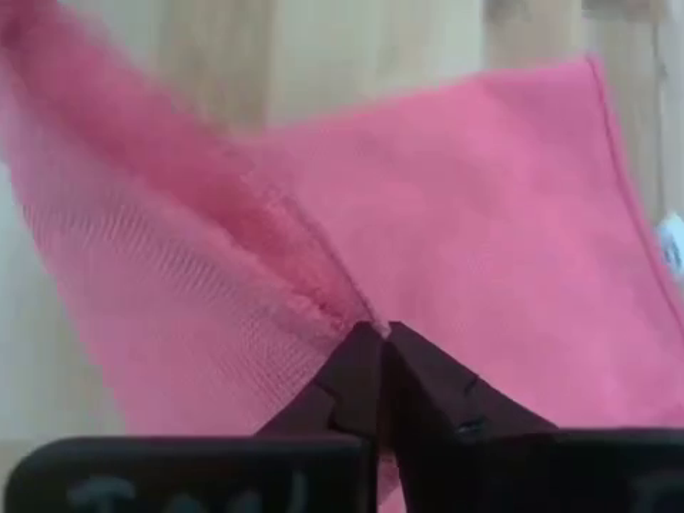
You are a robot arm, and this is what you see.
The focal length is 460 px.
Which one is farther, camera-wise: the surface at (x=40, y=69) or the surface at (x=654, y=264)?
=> surface at (x=654, y=264)
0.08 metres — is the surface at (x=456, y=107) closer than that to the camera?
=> no
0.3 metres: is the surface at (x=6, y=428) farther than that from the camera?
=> no
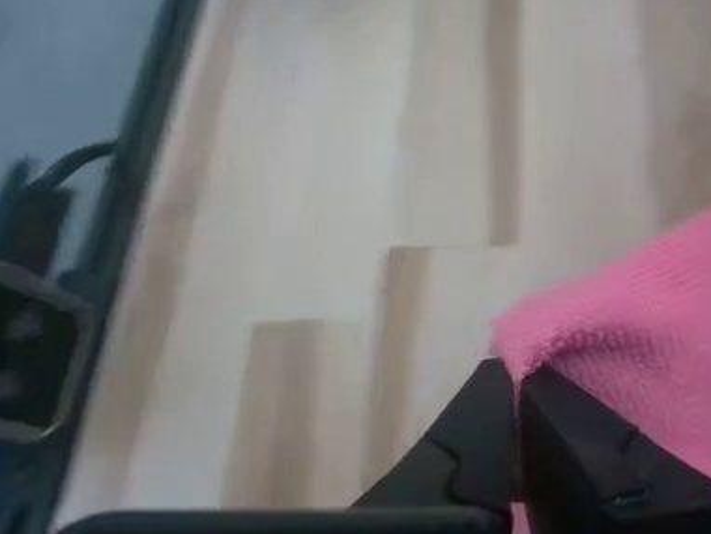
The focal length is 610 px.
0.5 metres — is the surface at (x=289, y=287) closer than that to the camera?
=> yes
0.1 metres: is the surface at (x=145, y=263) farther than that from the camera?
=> yes
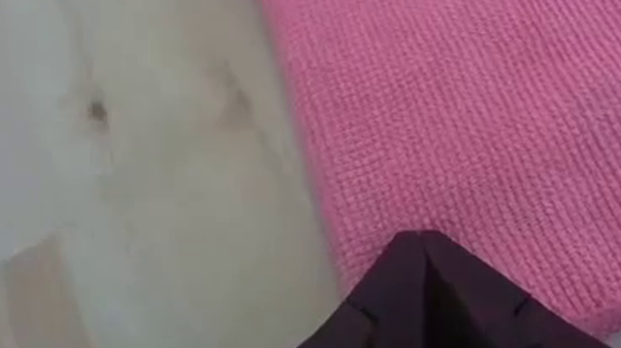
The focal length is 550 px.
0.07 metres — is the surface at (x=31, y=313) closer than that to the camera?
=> no
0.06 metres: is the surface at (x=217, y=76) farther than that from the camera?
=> yes
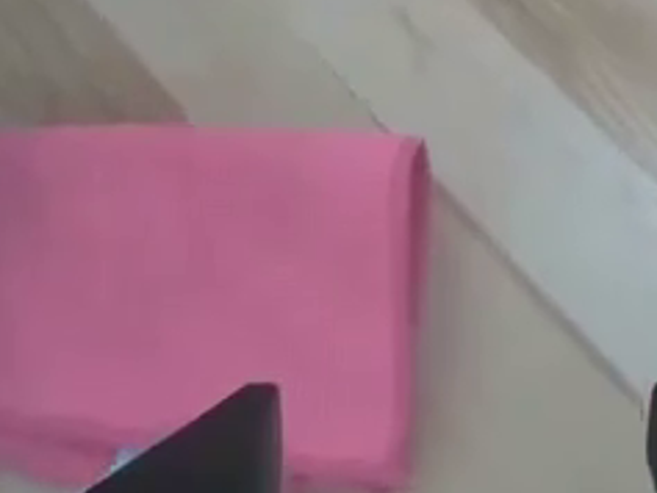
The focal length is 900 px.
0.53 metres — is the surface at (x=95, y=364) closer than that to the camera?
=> yes
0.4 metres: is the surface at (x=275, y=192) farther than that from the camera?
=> no
